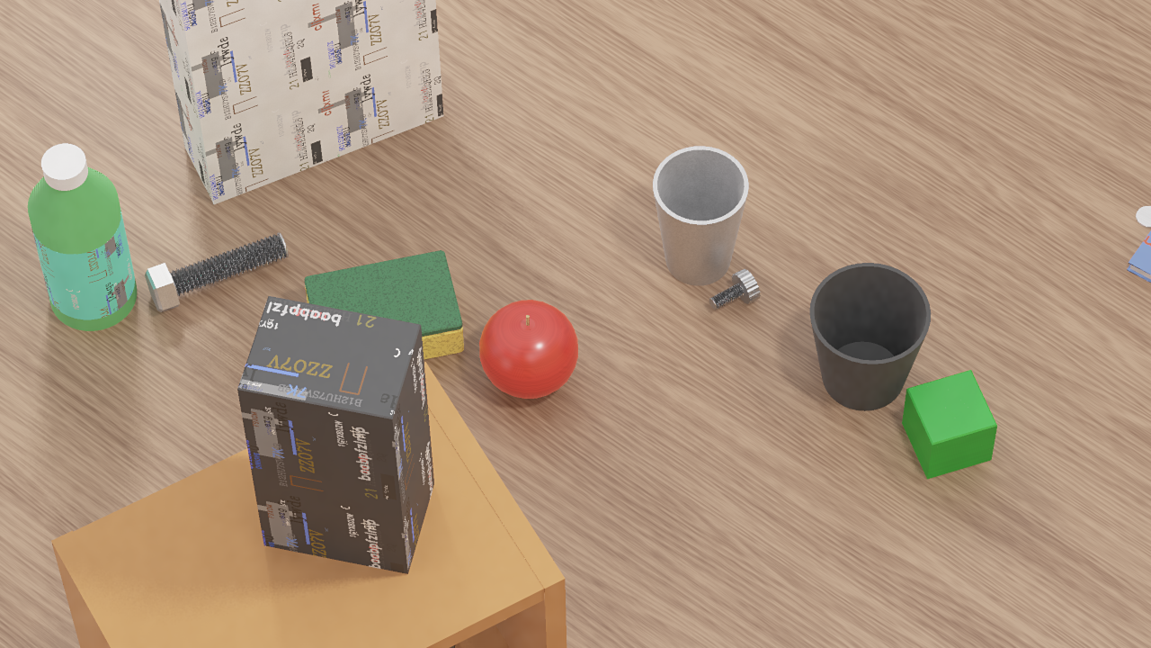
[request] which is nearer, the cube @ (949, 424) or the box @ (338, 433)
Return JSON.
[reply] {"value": "box"}
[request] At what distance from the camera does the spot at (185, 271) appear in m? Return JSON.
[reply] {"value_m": 2.50}
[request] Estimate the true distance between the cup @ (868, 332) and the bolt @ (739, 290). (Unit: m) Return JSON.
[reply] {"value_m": 0.10}
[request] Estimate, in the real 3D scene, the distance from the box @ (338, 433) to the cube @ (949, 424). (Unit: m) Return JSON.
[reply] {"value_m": 0.62}
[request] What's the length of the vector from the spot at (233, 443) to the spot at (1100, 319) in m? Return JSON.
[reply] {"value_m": 0.62}
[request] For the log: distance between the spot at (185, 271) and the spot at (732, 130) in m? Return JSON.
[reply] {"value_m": 0.42}
